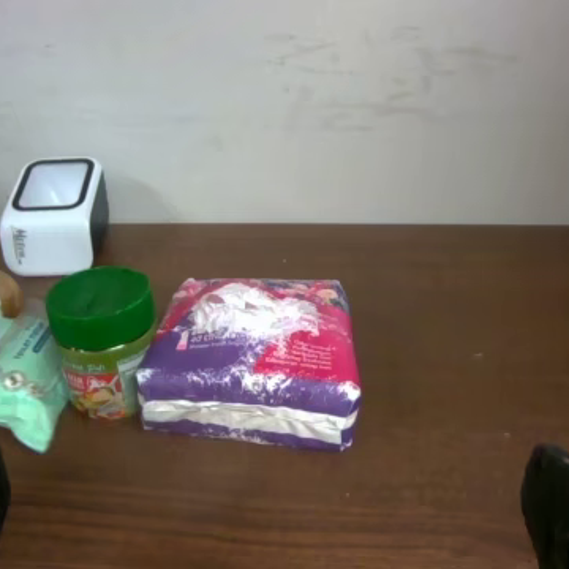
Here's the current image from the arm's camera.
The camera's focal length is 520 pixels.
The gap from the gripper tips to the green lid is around 0.235 m.
